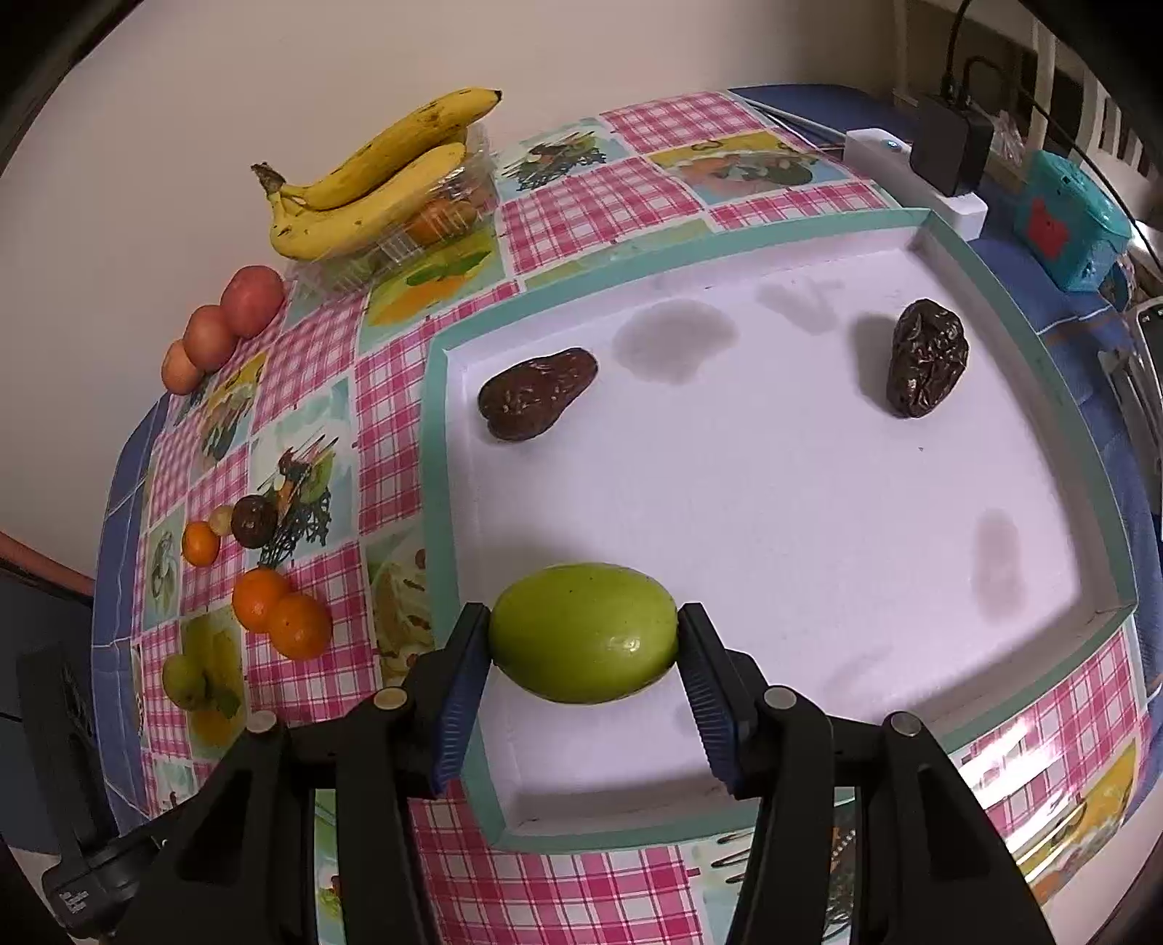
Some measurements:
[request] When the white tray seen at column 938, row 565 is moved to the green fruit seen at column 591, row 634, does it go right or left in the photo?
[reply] Left.
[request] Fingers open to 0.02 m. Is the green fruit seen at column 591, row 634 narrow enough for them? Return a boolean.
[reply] False
